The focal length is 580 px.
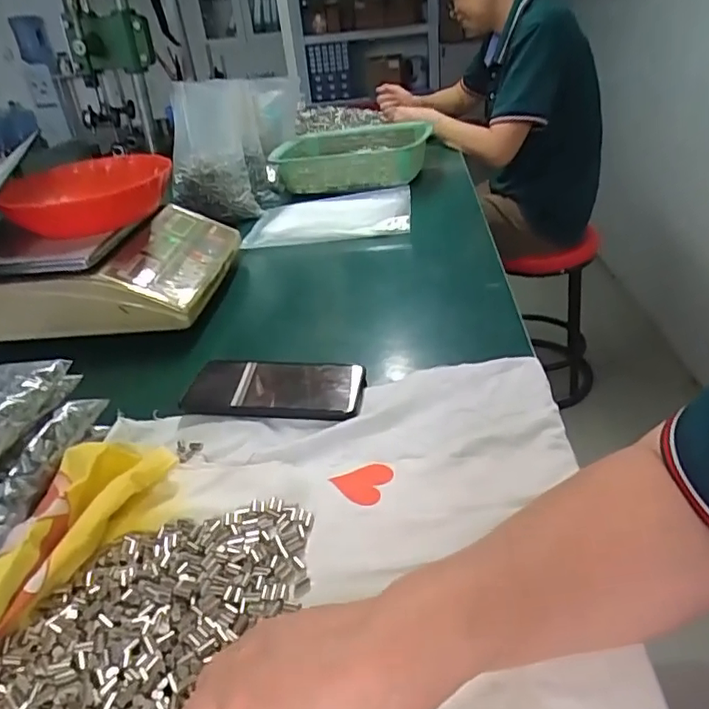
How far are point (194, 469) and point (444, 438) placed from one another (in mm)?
203

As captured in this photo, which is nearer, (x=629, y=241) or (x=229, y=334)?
(x=229, y=334)

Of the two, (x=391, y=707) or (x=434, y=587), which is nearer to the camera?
(x=391, y=707)

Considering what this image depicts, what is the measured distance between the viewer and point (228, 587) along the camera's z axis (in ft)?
1.174

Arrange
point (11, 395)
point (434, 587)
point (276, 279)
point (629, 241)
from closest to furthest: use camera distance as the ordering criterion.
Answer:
point (434, 587) < point (11, 395) < point (276, 279) < point (629, 241)

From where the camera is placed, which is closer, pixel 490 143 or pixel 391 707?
pixel 391 707

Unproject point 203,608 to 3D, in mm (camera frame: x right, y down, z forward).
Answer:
(-91, 153, 347)

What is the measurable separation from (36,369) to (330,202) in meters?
0.641

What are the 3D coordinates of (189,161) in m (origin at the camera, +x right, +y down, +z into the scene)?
(-0.289, -0.339, 1.009)

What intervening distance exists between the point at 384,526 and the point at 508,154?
3.271 ft

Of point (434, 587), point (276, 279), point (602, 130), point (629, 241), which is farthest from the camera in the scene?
point (629, 241)

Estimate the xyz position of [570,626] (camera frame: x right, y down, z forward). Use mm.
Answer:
(100, 126, 267)

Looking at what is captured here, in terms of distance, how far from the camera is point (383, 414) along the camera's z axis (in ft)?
1.615

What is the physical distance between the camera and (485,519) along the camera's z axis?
0.392 m

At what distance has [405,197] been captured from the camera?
36.74 inches

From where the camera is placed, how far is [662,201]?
4.951ft

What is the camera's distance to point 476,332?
0.641m

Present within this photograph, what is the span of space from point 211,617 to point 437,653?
15.8 centimetres

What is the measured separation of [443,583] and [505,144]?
1077mm

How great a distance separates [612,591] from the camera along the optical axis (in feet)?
0.908

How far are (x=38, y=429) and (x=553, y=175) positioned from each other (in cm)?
121.8

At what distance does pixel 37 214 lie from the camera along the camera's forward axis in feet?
2.169
